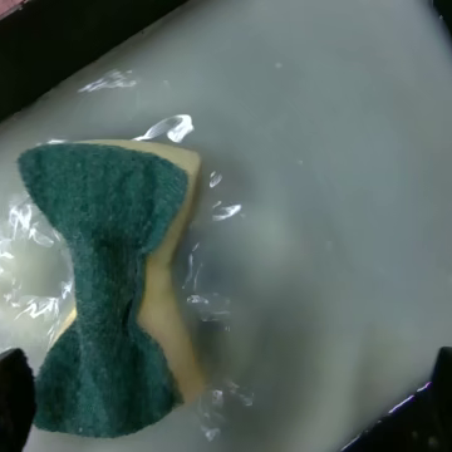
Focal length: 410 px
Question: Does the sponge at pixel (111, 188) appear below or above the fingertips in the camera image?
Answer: above

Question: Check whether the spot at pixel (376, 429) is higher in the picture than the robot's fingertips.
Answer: no

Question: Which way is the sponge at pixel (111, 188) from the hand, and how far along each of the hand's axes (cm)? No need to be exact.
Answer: 3 cm to the left, 3 cm up and 4 cm forward

